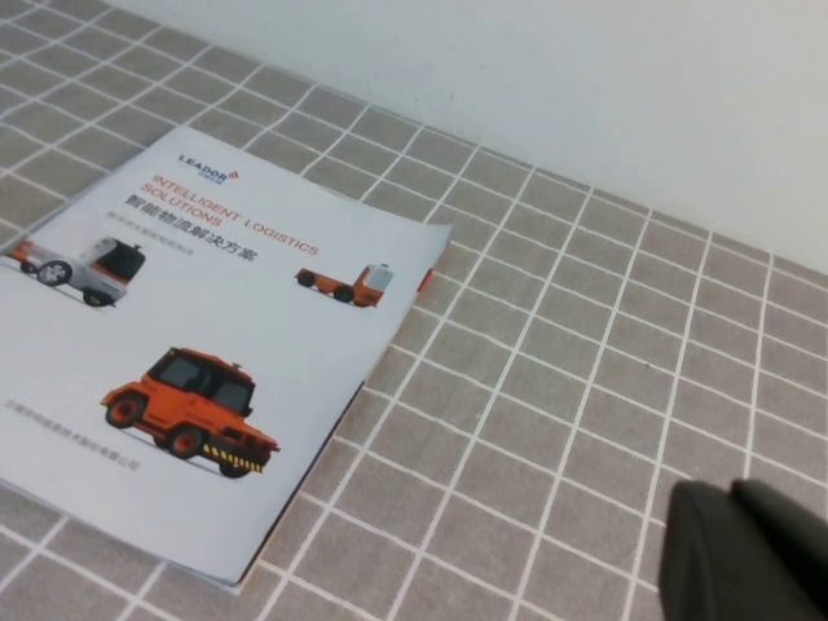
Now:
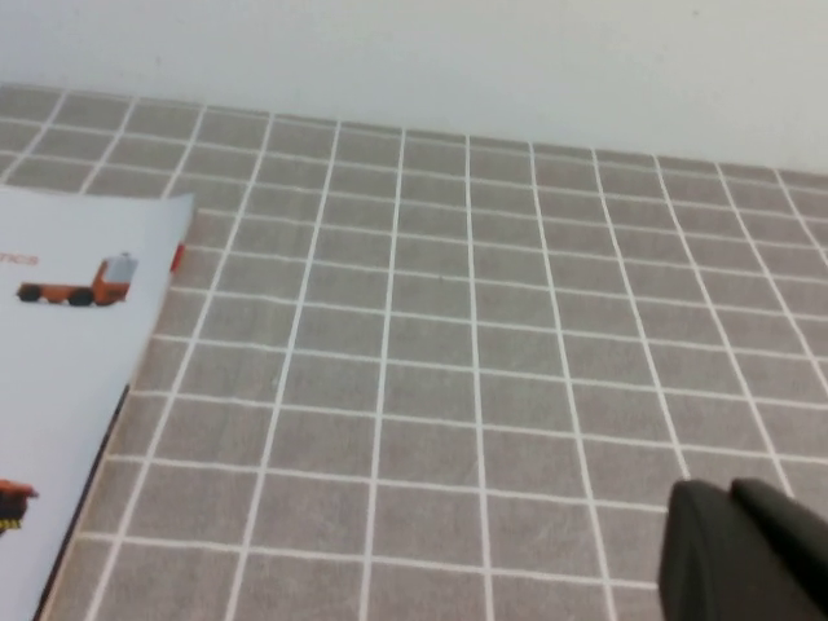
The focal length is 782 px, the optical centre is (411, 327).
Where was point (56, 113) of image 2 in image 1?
[356, 123]
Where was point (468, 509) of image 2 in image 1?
[617, 590]
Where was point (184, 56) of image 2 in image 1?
[475, 99]
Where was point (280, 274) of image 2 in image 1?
[504, 319]
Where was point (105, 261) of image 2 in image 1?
[368, 268]
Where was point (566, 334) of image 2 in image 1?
[754, 457]
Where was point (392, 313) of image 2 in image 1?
[594, 385]
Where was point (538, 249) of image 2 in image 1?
[751, 364]
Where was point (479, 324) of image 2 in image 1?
[672, 420]
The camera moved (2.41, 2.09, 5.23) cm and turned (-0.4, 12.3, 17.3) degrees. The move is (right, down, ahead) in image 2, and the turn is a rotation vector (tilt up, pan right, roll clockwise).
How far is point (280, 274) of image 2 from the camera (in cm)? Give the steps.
Match in image 1: (504, 319)
Lens distortion: small
Without the rotation = (504, 319) rotated by (0.4, -12.3, -17.3) degrees = (331, 312)
Disparity in x = 331 − 280 = 51 px
Pixels from centre = 331 − 411 = -80 px
Depth = (focal length × move right − pixels from centre × move ahead) ÷ disparity = (782 × 2.41 − (-80) × 5.23) ÷ 51 = (1884.62 − (-418.4)) ÷ 51 = 2303.02 ÷ 51 = 45.2 cm
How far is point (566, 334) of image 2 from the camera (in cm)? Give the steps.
Match in image 1: (754, 457)
Lens distortion: small
Without the rotation = (754, 457) rotated by (0.4, -12.3, -17.3) degrees = (591, 366)
Disparity in y = 366 − 334 = 32 px
Pixels from centre = 366 − 327 = 39 px
Depth = (focal length × move down − pixels from centre × move ahead) ÷ disparity = (782 × 2.09 − 39 × 5.23) ÷ 32 = (1634.38 − 203.97) ÷ 32 = 1430.41 ÷ 32 = 44.7 cm
